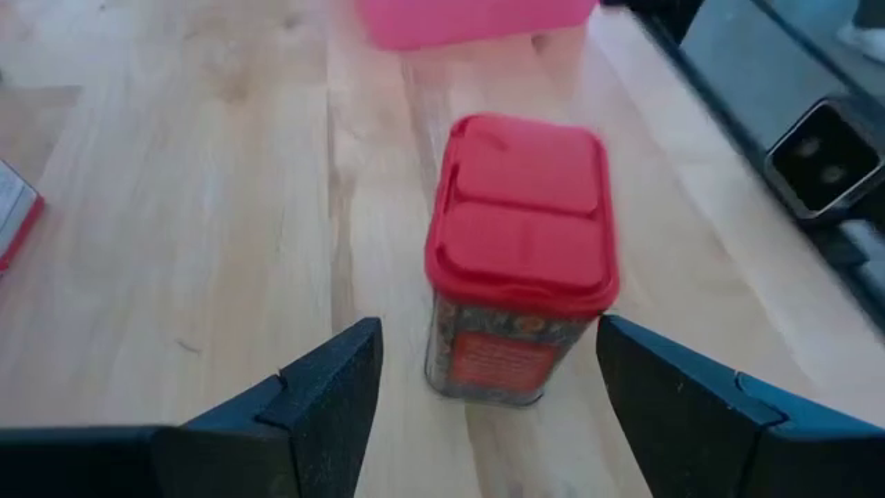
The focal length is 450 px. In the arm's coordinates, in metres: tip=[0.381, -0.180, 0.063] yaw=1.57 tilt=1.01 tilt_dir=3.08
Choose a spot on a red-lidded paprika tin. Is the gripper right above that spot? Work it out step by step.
Red-lidded paprika tin: at (519, 263)
Where the gripper would land: (487, 331)
Gap right in the image ≈ 0.005 m
Gap up in the image ≈ 0.007 m
Image right, in the arm's axes = (cos(yaw), sin(yaw)) = (cos(1.57), sin(1.57)) = (0.001, 1.000)
Image up, in the arm's axes = (-sin(yaw), cos(yaw)) = (-1.000, 0.001)
Move = gap right · image right + gap up · image up = 0.005 · (0.001, 1.000) + 0.007 · (-1.000, 0.001) = (-0.007, 0.005) m
New position = tip + move = (0.381, -0.180) + (-0.007, 0.005) = (0.374, -0.175) m
Length of the move = √((-0.007)² + 0.005²) = 0.009 m
Lined up (within 0.02 m)? 0.009 < 0.02, so yes
